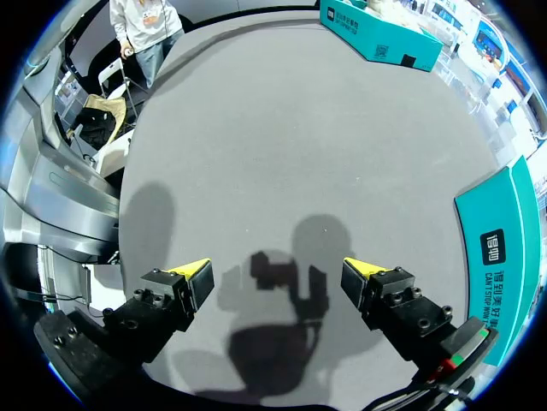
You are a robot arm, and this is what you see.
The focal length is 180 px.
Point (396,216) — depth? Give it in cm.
21.6 centimeters.
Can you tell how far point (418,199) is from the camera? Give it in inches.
8.7 inches.
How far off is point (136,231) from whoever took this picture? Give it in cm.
23.5 centimeters.
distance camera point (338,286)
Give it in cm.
19.5 centimeters.
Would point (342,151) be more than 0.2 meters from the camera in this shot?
Yes.
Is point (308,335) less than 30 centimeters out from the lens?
Yes.
